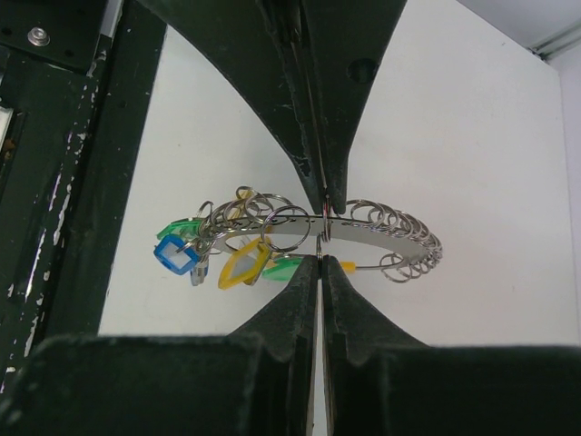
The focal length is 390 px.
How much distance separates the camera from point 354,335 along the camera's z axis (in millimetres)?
76

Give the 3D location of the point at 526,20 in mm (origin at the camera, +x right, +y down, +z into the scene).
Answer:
(453, -379, 705)

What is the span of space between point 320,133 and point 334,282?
0.151ft

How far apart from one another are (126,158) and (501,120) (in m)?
0.56

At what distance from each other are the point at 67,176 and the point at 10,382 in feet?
0.49

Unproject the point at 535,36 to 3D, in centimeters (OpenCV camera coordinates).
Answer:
(49.2, -36.5, 73.9)

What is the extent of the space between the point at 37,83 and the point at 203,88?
0.433ft

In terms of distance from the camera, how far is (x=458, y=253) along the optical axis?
1.664 ft

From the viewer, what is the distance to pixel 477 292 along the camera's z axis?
0.51 meters

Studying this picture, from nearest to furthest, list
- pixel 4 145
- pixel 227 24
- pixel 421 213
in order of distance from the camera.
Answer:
pixel 227 24 → pixel 4 145 → pixel 421 213

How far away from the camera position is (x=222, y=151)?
0.38 m

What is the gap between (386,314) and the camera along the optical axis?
1.431 feet

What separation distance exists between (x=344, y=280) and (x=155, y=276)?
257 mm

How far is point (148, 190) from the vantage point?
34.5 centimetres

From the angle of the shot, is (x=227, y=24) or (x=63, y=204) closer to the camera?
(x=227, y=24)

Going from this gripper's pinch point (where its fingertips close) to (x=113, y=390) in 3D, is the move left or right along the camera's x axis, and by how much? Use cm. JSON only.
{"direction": "left", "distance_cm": 2.5}

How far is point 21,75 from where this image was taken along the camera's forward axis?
1.032 feet

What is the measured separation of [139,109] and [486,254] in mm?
472

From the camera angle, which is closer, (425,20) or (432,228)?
(432,228)

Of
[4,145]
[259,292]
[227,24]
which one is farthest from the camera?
[259,292]

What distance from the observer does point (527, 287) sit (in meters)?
0.56

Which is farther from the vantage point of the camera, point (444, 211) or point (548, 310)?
point (548, 310)

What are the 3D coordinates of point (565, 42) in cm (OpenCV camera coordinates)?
(53.8, -34.5, 71.5)

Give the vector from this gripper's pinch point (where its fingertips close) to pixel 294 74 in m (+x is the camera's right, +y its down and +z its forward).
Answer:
(-0.010, -0.054, -0.050)

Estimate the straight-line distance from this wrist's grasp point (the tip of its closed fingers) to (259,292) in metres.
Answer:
0.23

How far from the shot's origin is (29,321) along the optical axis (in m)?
0.29

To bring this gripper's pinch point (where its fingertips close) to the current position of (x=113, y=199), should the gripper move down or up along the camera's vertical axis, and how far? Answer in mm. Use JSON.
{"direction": "up", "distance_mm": 33}
